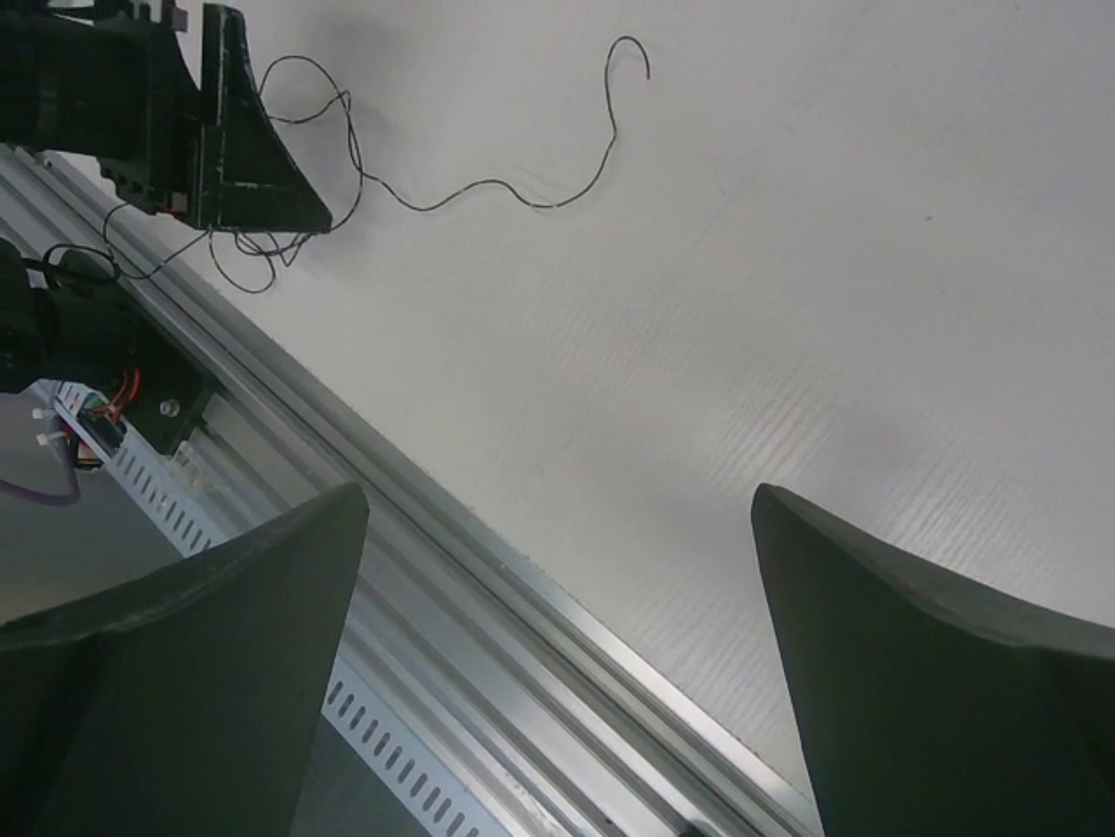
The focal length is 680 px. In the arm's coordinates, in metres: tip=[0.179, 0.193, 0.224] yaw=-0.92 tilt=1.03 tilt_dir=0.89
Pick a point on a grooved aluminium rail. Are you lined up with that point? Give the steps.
Grooved aluminium rail: at (567, 740)
Spot straight below the gripper: (710, 502)
Error right in the picture ≈ -0.082 m
Error up in the picture ≈ -0.129 m
Picture right, in the arm's axes = (cos(yaw), sin(yaw)) = (cos(-0.92), sin(-0.92)) = (0.606, -0.796)
Picture up, in the arm's axes = (-sin(yaw), cos(yaw)) = (0.796, 0.606)
Move = error right * picture right + error up * picture up = -0.082 * (0.606, -0.796) + (-0.129) * (0.796, 0.606) = (-0.152, -0.013) m
Target = tip + move = (0.179, 0.193) + (-0.152, -0.013) = (0.027, 0.180) m
Length of the move = sqrt((-0.152)^2 + (-0.013)^2) = 0.153 m
Lined up (within 0.02 m)? 0.153 >= 0.02, so no
